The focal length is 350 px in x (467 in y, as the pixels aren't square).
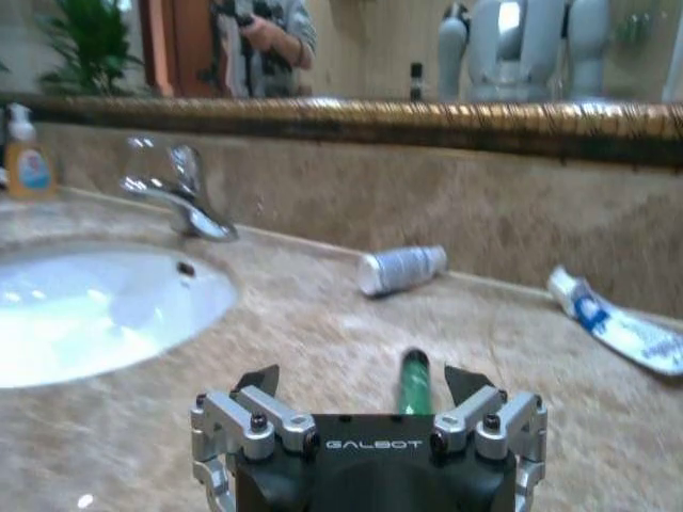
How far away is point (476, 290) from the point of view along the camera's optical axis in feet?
1.494

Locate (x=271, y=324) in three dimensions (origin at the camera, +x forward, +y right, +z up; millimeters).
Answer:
(368, -77, -50)

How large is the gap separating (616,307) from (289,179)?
48.6 cm

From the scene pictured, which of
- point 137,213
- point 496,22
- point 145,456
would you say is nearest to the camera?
point 145,456

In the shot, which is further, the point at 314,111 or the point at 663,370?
the point at 314,111

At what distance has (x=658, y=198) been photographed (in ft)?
1.270

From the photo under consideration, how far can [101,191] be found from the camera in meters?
0.831

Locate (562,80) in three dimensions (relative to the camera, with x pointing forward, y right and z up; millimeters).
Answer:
(1015, 647, 403)

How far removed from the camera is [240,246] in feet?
1.890

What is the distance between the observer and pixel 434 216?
1.648ft

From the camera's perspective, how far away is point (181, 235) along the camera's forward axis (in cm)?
62.7

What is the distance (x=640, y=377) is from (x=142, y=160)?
0.869 meters

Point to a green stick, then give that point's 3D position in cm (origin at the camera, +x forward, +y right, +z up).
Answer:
[413, 381], at (26.0, 5.2, -6.7)

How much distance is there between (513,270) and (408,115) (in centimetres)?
21.5

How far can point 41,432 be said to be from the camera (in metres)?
0.237

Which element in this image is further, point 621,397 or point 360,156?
point 360,156

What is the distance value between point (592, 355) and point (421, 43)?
2.153 m

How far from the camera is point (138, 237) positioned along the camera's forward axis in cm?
62.7
